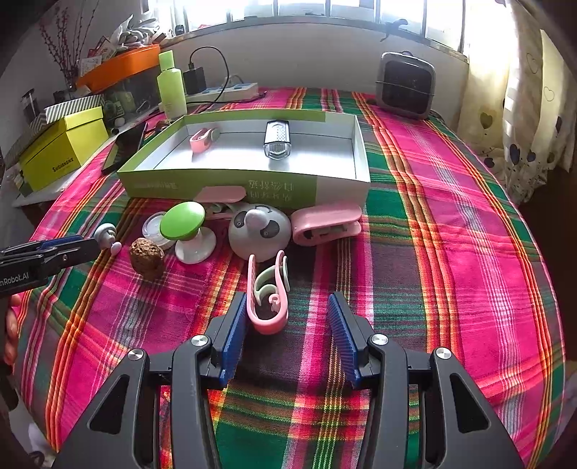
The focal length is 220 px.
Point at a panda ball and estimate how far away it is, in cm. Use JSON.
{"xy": [260, 231], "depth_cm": 14.0}
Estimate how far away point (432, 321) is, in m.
0.112
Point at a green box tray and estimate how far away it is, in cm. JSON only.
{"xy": [216, 183], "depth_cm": 16.4}
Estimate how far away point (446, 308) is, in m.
0.116
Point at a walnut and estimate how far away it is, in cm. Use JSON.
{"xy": [145, 257], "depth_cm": 12.2}
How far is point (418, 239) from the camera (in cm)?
15.3
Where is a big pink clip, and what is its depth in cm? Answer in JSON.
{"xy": [326, 223], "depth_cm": 13.6}
